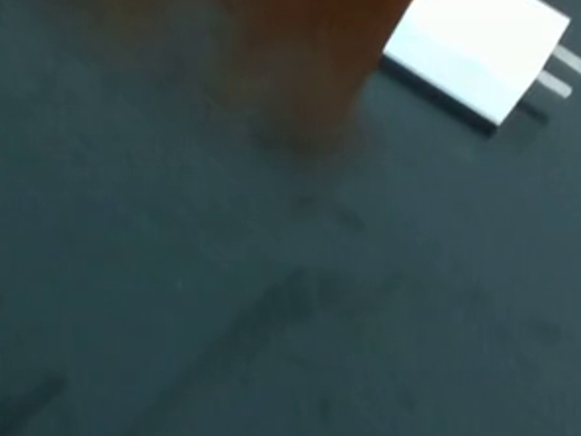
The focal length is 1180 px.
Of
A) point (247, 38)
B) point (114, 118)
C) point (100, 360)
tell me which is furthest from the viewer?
point (247, 38)

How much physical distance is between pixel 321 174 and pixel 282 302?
2.36 inches

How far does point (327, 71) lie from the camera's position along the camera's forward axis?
453 mm

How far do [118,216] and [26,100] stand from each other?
0.172 ft

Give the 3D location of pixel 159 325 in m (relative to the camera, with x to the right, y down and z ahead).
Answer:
(-0.039, 0.032, 0.353)

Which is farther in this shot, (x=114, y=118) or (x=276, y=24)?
(x=276, y=24)

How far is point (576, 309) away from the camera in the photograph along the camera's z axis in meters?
0.424

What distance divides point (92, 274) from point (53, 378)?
0.130 ft

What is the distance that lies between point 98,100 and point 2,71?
0.033 m

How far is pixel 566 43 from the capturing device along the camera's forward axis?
521mm

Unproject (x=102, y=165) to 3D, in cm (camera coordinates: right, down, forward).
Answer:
(-6.1, -1.7, 38.3)

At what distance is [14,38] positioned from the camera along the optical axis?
403 millimetres

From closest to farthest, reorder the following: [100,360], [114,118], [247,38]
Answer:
1. [100,360]
2. [114,118]
3. [247,38]

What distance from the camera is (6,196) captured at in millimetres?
360

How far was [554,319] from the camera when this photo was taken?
417 mm

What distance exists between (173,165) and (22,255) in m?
0.068

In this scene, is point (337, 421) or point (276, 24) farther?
point (276, 24)

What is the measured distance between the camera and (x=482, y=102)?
1.522 feet

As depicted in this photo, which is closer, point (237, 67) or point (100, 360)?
point (100, 360)

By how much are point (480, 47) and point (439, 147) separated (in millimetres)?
40

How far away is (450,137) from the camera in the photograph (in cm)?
45.6

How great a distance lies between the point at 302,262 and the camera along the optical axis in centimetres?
39.0

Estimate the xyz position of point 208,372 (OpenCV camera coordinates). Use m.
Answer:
(-0.024, 0.046, 0.349)
